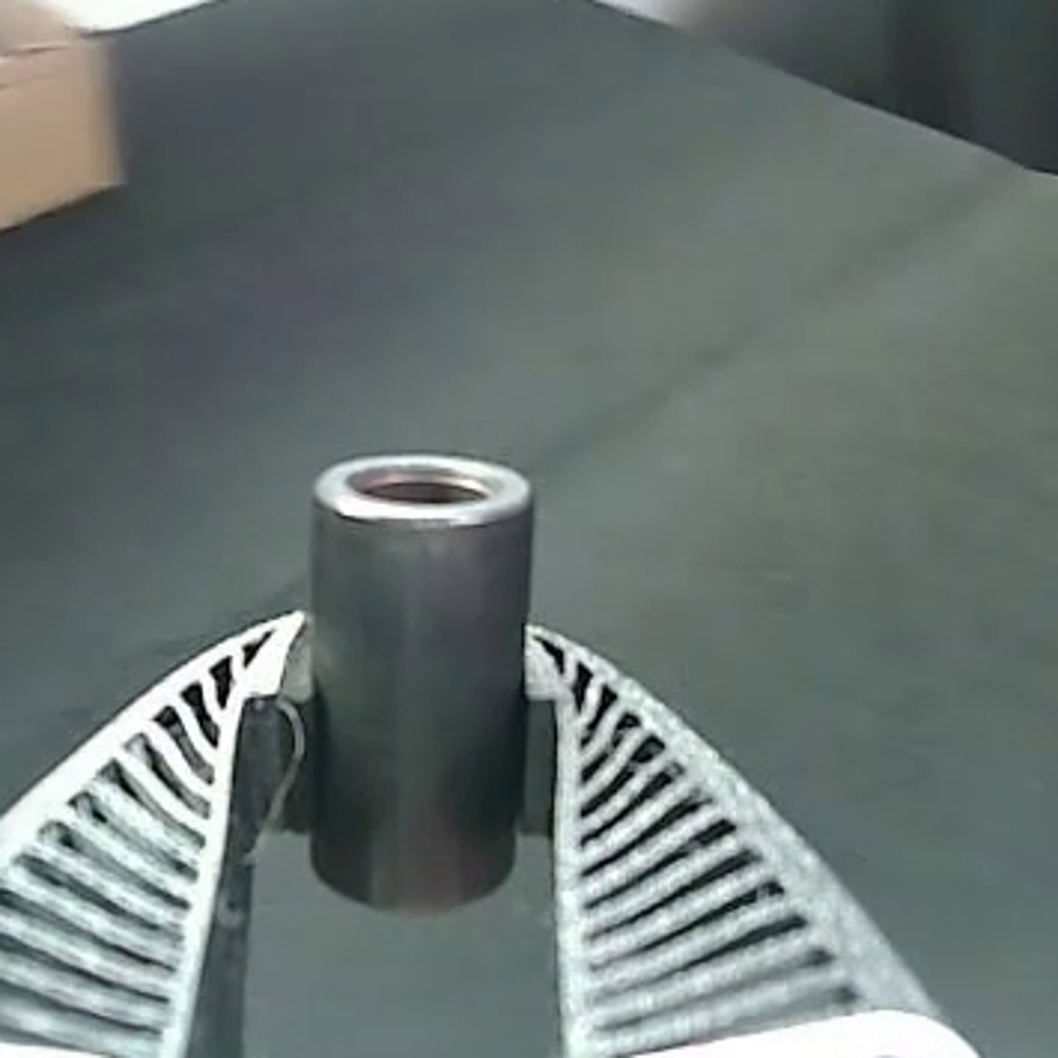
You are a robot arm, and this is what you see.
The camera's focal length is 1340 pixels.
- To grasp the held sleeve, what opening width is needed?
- 19 mm
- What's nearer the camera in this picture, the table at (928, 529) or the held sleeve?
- the held sleeve
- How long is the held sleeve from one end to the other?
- 43 mm
